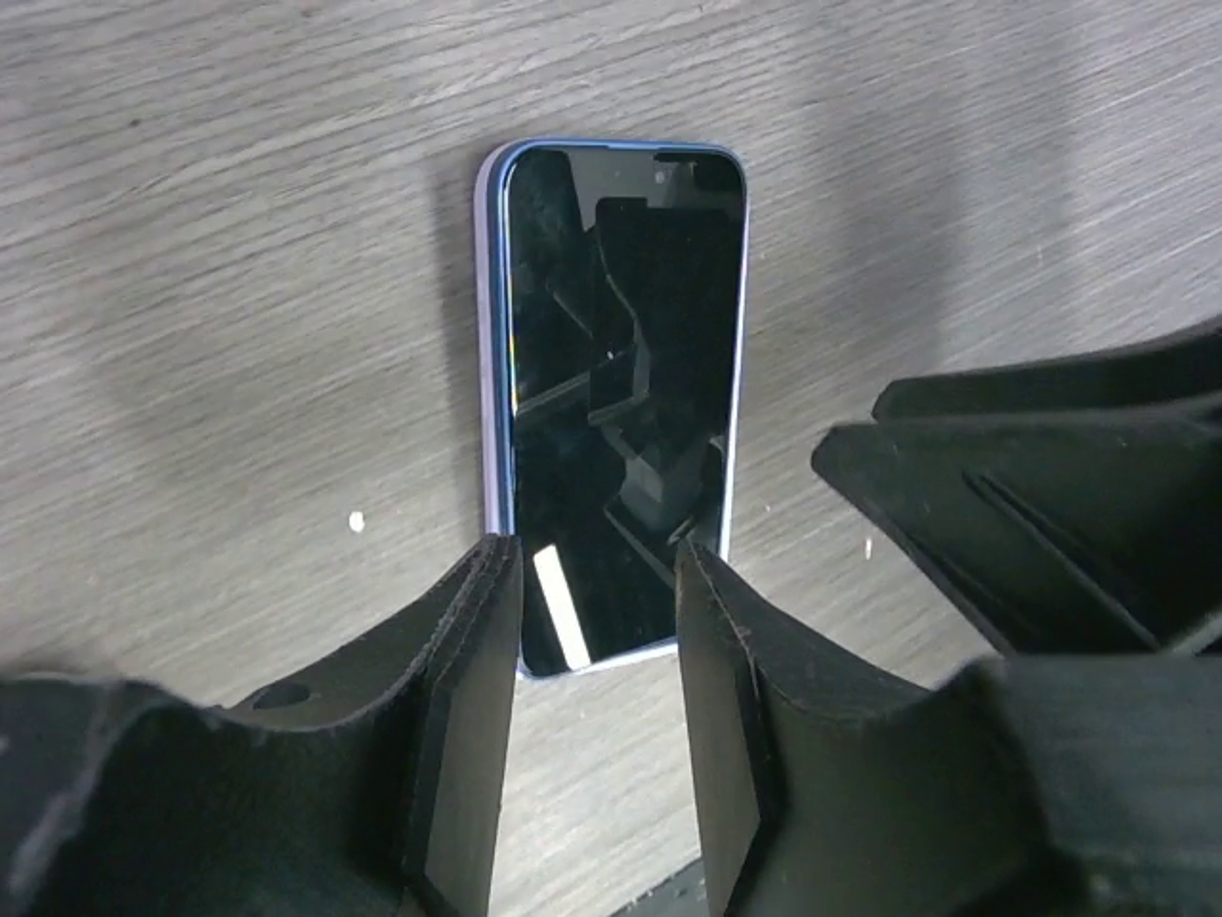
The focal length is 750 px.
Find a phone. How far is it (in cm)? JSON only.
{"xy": [608, 239], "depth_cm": 18.4}
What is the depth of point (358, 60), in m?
0.168
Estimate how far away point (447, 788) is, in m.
0.077
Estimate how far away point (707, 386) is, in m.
0.211
